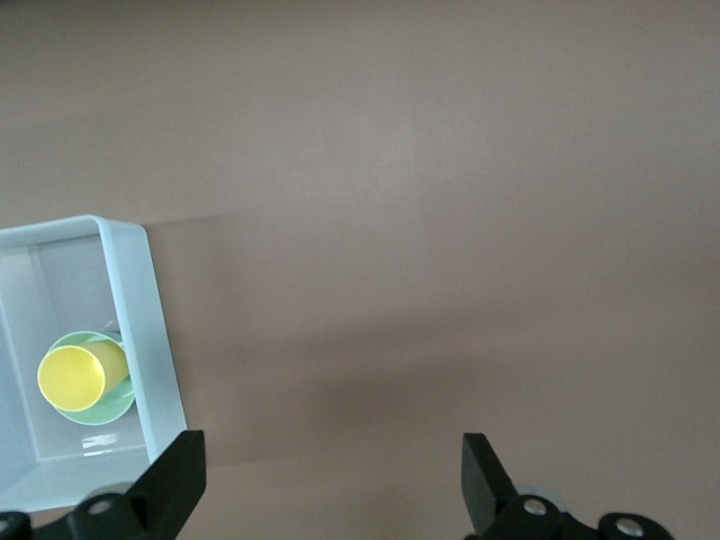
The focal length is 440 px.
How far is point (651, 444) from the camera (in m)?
0.576
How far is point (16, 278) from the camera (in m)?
0.580
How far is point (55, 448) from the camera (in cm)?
61.2
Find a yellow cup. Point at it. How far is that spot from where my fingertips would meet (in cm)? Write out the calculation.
Where the fingertips would meet: at (336, 439), depth: about 16.4 cm
Yellow cup: at (75, 374), depth: about 50.2 cm
Forward = object depth - fingertip depth = 50.2 - 16.4 = 33.8 cm
Right of the fingertips: about -32.4 cm
Down from the fingertips: about 5.3 cm
Distance = sqrt(forward^2 + right^2 + down^2) = sqrt(33.8^2 + (-32.4)^2 + 5.3^2) = 47.1 cm
